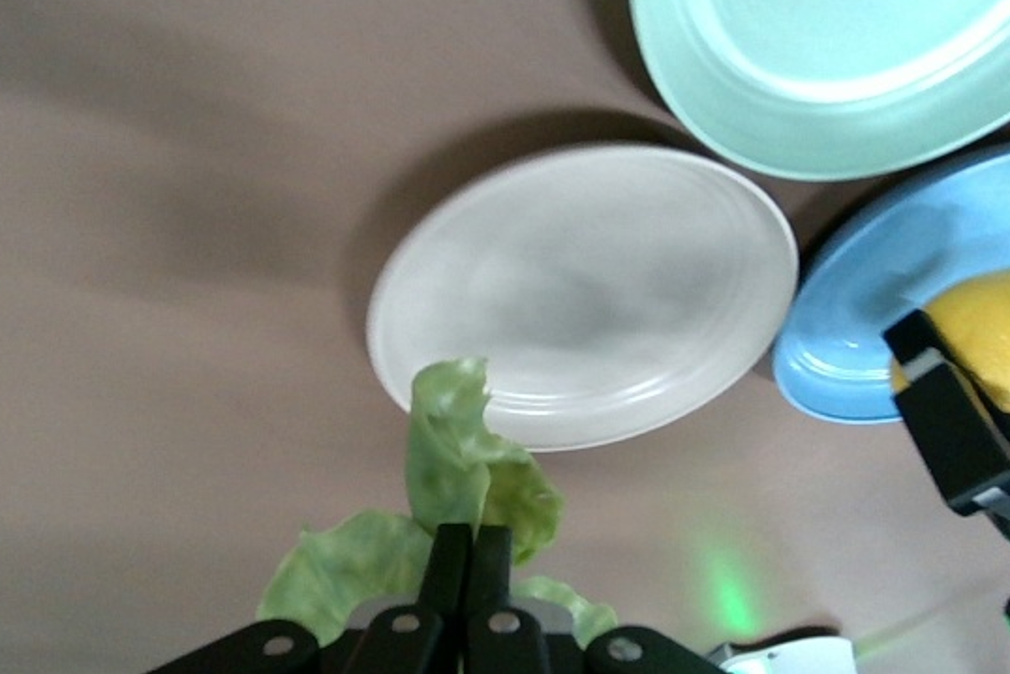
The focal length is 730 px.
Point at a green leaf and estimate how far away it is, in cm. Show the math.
Location: (468, 475)
Edges: (415, 381), (520, 563)
Span in pixels = sqrt((520 - 415)^2 + (563 - 381)^2) = 210 px
Actual span ≈ 4.8 cm
Depth = focal length * actual span / span in pixels = 730 * 4.8 / 210 = 16.7 cm
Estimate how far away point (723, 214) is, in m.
0.316
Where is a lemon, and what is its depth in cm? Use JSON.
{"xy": [1003, 323], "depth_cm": 31.6}
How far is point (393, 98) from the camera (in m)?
0.266
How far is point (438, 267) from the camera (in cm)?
31.3
